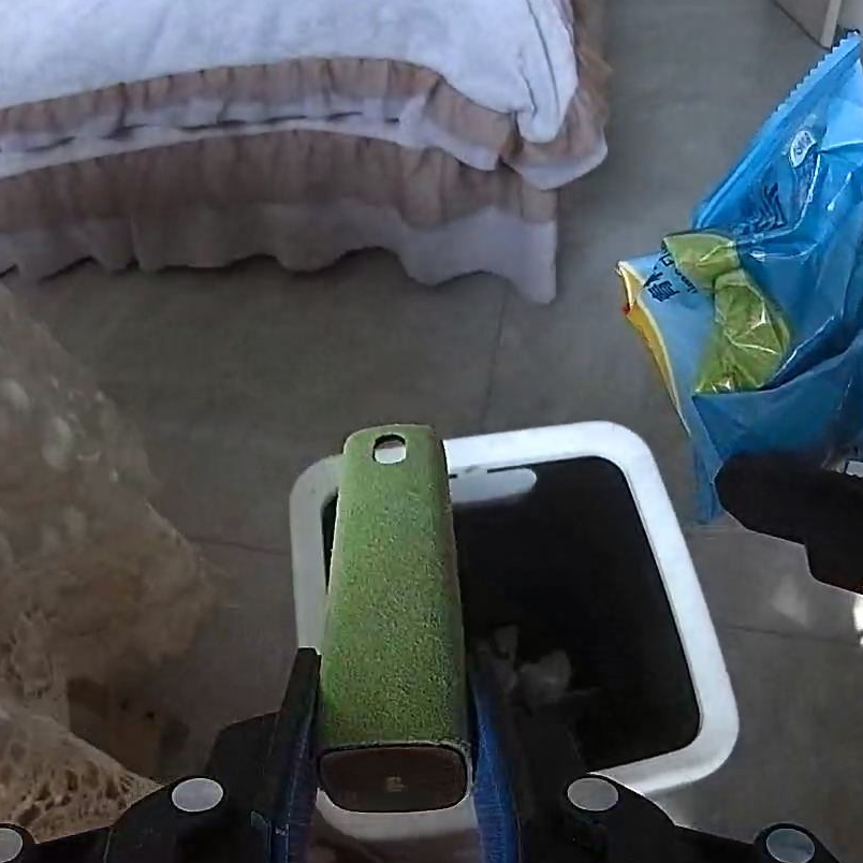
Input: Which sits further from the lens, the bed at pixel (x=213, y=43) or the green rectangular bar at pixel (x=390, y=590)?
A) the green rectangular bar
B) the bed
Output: B)
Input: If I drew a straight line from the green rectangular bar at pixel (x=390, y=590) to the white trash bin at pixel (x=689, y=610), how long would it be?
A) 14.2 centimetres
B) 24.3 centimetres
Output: B)
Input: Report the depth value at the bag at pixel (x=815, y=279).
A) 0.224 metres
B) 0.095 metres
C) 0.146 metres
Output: B)
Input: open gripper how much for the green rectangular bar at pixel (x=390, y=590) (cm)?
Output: 2.3 centimetres
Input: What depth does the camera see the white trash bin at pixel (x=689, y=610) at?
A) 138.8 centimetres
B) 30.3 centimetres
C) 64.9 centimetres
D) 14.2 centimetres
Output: B)
